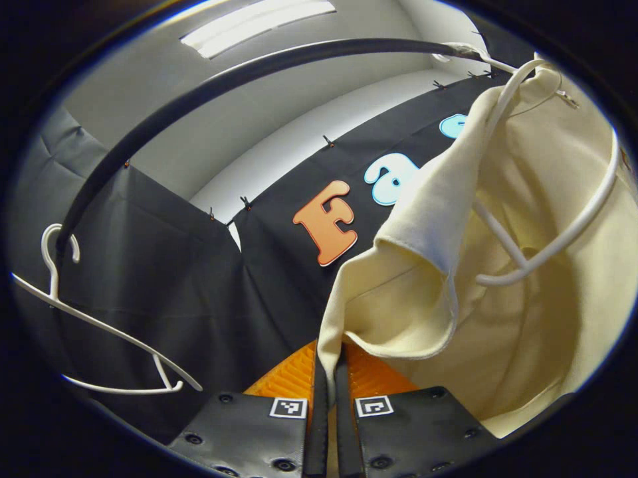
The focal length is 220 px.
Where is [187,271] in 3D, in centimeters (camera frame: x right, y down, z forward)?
(-43.9, 12.1, 60.1)

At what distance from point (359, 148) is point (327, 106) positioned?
1307 millimetres

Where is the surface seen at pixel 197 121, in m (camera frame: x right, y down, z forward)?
(-1.036, -1.133, 1.316)

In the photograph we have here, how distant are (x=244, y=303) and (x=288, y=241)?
347mm

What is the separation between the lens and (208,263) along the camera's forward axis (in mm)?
731

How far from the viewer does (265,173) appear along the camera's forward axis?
161.1 cm

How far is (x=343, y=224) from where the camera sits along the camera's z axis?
0.783m

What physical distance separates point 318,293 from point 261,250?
353mm

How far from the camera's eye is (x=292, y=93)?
1.523m

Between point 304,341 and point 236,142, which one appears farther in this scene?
point 236,142

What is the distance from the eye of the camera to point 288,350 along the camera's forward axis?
0.658 metres

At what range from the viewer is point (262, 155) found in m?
1.732

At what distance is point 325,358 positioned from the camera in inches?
4.08

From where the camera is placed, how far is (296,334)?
71.7cm

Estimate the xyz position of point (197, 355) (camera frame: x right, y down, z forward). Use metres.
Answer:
(-0.330, 0.350, 0.418)

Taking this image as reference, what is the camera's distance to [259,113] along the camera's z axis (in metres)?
1.568

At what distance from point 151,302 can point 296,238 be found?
618 millimetres

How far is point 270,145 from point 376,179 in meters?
1.397

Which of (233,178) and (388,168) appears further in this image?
(233,178)

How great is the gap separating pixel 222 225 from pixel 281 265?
1.294 ft

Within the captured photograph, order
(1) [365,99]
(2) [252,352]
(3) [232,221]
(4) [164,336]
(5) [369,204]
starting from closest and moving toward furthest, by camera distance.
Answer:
(4) [164,336] < (2) [252,352] < (5) [369,204] < (3) [232,221] < (1) [365,99]

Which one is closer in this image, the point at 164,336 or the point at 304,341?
the point at 164,336

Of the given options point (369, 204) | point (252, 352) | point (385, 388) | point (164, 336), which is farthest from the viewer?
point (369, 204)
